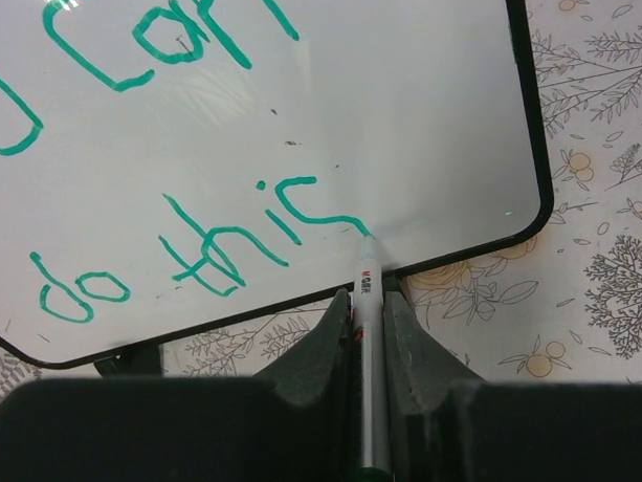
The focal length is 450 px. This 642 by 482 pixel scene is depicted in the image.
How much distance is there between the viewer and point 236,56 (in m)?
0.16

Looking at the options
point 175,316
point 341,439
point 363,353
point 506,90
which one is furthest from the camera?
point 175,316

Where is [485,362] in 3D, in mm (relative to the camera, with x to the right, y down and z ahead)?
(82, 60, 215)

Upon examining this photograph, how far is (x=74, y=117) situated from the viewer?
0.18 meters

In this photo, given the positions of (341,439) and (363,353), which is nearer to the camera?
(341,439)

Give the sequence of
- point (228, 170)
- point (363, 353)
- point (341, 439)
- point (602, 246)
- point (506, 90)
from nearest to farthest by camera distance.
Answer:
point (341, 439) → point (363, 353) → point (506, 90) → point (228, 170) → point (602, 246)

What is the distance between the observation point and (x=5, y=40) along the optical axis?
0.531 feet

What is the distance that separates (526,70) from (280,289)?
0.475ft

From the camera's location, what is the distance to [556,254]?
21.5cm

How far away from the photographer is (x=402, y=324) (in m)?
0.11

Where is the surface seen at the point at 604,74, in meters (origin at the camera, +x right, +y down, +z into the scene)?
(0.153, -0.090, 0.228)

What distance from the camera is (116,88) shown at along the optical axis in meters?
0.17

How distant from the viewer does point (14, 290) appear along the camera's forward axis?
0.795 feet

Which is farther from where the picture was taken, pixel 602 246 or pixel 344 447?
pixel 602 246

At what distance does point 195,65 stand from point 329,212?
0.244 ft

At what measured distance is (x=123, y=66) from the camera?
0.16 metres

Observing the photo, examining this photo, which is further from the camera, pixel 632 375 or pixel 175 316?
pixel 175 316

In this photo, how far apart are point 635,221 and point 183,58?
8.33 inches

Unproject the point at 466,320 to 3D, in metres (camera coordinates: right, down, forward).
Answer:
(0.074, 0.040, 0.223)

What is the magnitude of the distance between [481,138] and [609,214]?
0.10 metres

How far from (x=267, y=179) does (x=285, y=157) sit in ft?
0.04

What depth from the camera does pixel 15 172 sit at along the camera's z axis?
196 millimetres

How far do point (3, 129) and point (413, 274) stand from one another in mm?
176
